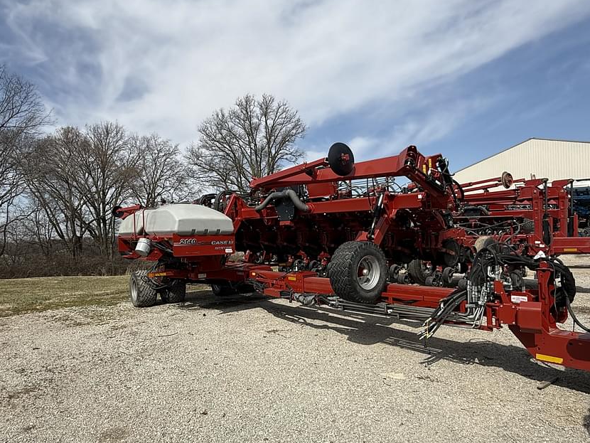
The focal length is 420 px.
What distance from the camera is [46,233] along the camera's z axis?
115 ft

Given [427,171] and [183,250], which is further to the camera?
[183,250]

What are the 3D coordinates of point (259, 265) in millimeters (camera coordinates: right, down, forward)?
(-700, 873, 8289)

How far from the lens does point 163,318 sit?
760 cm

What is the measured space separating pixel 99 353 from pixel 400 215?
4.79 meters

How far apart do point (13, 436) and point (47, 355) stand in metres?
2.44

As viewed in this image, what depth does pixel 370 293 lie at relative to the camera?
501 centimetres

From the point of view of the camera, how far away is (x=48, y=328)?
7.07 meters

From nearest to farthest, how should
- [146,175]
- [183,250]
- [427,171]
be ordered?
[427,171]
[183,250]
[146,175]

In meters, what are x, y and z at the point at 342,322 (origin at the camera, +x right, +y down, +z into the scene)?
(0.77, 1.65, 6.82)

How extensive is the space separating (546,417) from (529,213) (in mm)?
8918

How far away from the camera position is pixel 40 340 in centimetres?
623

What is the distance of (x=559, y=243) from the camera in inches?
383

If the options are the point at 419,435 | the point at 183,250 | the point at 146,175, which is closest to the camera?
the point at 419,435

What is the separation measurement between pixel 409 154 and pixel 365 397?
2989mm

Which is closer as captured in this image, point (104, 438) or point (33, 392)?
point (104, 438)

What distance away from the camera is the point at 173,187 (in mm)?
38885

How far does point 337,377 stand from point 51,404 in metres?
2.71

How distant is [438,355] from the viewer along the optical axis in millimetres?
4811

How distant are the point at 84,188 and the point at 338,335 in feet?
108

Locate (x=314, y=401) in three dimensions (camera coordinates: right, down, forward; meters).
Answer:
(0.17, 1.60, 3.67)

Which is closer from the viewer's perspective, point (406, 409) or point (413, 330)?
point (406, 409)

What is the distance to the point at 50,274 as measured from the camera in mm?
24597
